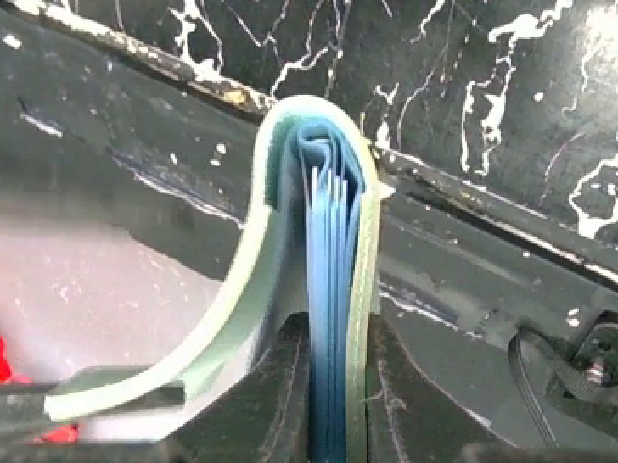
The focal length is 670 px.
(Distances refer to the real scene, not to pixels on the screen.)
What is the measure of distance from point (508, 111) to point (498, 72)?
0.018 metres

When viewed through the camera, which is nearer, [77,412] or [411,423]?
[411,423]

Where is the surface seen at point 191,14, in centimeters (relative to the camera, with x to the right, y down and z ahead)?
(-5.9, -10.9, 34.0)

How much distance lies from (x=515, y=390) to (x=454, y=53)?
193mm

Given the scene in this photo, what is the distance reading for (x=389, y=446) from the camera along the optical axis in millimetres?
77

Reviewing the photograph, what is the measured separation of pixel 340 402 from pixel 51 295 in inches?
18.31

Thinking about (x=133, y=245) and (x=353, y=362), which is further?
(x=133, y=245)

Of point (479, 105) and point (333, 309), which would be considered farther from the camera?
point (479, 105)

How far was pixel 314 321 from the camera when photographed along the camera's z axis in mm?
116

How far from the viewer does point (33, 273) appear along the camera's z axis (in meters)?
0.527

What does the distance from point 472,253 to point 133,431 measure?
0.347 m

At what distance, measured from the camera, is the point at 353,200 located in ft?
0.383

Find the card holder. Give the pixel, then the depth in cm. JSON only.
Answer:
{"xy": [248, 289], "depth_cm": 12.8}

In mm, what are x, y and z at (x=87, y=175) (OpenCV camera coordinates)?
(-142, -36, 436)

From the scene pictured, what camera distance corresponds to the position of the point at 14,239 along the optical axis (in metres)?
0.515

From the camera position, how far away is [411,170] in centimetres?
32.9

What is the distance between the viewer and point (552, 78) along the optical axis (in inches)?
10.81

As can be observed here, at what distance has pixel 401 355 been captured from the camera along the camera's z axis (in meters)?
0.115
